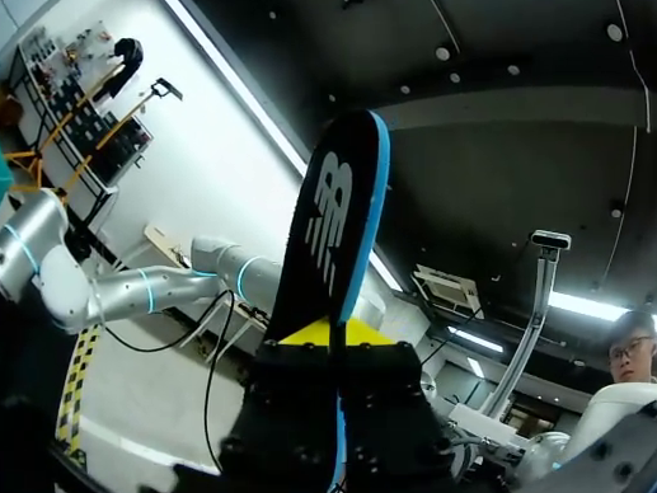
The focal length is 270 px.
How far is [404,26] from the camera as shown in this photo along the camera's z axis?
5.006ft

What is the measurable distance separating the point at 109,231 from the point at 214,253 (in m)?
2.749

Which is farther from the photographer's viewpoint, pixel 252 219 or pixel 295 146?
pixel 252 219

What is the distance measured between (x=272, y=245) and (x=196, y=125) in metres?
1.768

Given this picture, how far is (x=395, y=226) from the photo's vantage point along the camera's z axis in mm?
3998

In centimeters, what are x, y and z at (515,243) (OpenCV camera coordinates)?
(219.7, 1.8, 260.9)

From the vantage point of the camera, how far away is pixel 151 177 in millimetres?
2382

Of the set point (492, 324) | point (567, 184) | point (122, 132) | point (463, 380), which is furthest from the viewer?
point (463, 380)

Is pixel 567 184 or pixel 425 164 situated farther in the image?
pixel 425 164

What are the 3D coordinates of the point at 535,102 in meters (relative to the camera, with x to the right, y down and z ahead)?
(1.280, -0.852, 1.094)

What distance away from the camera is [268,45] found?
7.772ft

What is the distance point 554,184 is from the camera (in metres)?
1.715

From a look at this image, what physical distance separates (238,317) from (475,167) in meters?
3.139

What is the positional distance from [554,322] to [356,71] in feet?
13.595

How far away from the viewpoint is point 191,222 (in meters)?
2.762

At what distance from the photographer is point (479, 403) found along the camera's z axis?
568.4cm

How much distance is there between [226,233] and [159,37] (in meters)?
2.624

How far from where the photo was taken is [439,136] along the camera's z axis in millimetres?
2368

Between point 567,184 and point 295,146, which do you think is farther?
point 295,146

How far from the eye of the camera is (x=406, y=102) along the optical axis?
76.33 inches

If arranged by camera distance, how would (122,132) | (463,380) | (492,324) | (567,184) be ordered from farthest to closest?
(463,380)
(492,324)
(122,132)
(567,184)

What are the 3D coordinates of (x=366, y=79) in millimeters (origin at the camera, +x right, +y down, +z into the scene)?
(375, -1666, 2285)

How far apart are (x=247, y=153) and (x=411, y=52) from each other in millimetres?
2121
